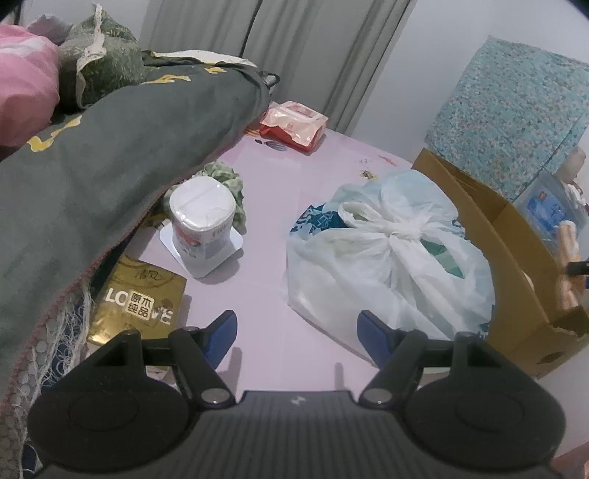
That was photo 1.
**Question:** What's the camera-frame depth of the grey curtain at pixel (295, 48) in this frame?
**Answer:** 185.9 cm.

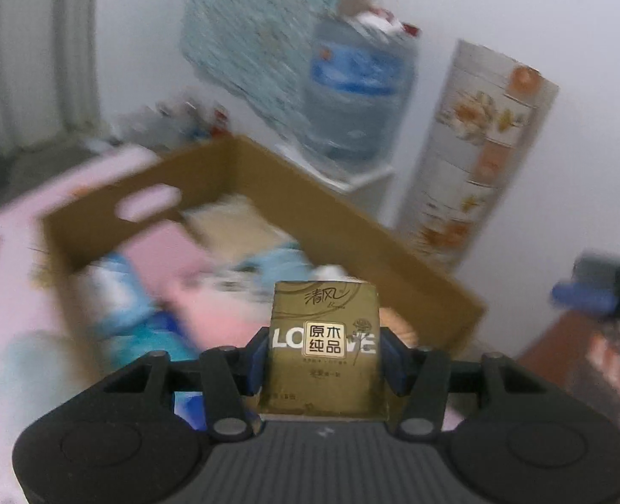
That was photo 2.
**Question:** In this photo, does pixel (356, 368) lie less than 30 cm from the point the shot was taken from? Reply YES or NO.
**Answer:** YES.

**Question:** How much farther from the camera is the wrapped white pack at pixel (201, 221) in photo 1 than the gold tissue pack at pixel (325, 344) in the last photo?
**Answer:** 5.8 cm.

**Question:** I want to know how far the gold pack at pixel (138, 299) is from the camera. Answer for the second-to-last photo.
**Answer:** 15.5 cm.

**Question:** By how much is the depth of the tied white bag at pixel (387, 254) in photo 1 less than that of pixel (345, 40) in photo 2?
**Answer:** 33.6 cm.

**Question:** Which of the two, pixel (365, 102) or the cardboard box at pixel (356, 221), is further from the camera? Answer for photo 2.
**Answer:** Pixel (365, 102).

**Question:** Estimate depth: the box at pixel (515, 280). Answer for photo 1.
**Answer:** 21.0 cm.

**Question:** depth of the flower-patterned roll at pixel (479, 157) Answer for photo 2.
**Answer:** 52.7 cm.

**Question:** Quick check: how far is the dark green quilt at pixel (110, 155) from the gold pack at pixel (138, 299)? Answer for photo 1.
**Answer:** 13.2 cm.

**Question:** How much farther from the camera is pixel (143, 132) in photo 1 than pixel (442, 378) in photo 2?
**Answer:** 14.9 cm.

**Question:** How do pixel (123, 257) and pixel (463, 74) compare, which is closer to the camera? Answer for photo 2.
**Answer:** Pixel (123, 257).

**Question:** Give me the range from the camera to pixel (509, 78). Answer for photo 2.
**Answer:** 41.4 cm.

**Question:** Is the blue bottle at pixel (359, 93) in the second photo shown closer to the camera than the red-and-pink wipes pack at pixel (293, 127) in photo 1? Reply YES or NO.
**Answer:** NO.

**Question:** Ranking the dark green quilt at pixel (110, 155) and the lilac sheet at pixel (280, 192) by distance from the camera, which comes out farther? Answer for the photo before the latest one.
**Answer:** The lilac sheet.

